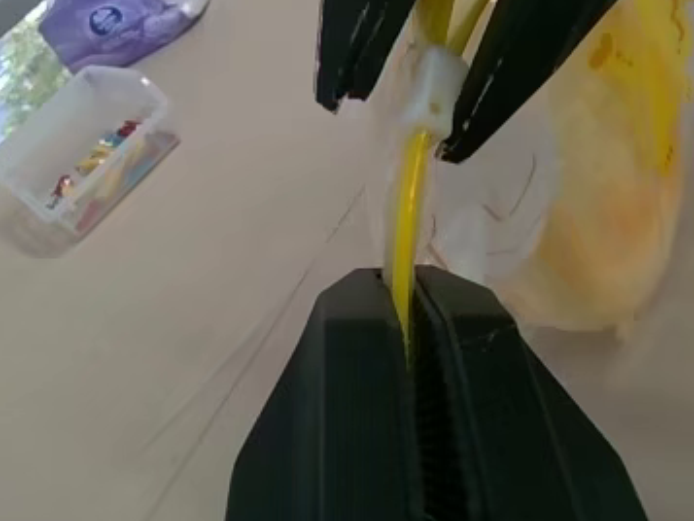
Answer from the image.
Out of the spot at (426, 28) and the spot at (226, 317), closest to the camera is the spot at (426, 28).
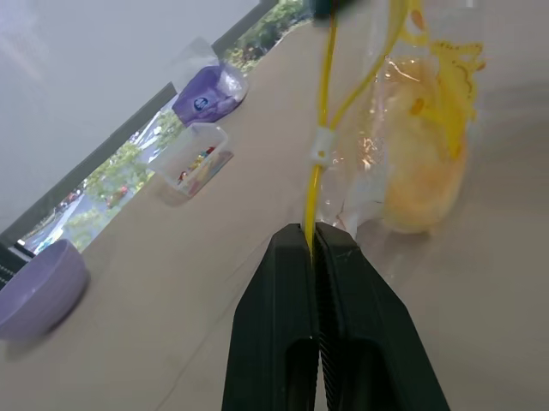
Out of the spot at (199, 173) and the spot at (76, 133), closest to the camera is the spot at (199, 173).
